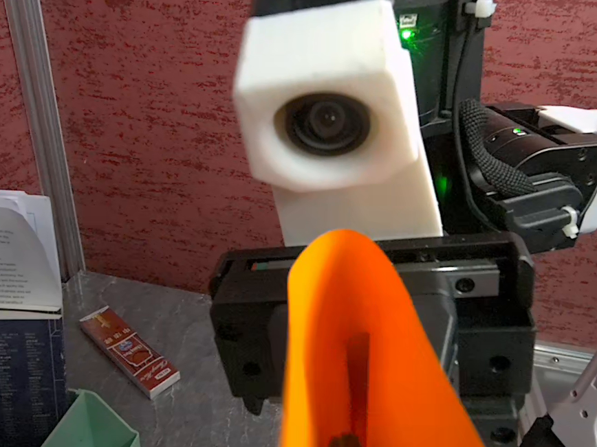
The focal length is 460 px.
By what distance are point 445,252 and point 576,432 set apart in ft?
1.33

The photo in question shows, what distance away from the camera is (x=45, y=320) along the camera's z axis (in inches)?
19.51

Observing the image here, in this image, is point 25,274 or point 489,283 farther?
point 25,274

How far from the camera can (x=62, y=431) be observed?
20.25 inches

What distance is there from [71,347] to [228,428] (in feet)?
0.92

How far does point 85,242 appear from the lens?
2.898 ft

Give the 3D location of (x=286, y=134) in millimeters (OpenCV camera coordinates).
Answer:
(-2, -17, 94)

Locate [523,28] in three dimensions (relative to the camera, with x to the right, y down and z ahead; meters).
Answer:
(0.291, -0.238, 0.575)

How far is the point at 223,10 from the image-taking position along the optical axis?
2.116 ft

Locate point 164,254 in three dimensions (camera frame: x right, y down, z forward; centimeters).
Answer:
(-24.1, 5.0, 85.9)

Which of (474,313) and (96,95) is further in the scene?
(96,95)

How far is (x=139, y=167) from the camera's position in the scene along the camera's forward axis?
0.79 meters

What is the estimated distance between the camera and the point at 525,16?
56.9 centimetres

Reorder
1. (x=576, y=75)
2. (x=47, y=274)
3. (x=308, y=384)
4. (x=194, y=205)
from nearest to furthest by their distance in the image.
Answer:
(x=308, y=384) < (x=47, y=274) < (x=576, y=75) < (x=194, y=205)

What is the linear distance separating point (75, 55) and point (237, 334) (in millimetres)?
713

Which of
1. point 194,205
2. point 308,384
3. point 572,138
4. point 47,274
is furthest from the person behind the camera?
point 194,205

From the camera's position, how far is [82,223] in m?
0.86

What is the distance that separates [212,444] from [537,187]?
0.52m

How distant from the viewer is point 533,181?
8.66 inches

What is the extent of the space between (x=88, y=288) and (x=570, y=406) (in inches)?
29.38

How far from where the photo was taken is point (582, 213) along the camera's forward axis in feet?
0.79

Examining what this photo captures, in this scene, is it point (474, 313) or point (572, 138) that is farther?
point (572, 138)

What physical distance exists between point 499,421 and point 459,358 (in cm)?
2.4
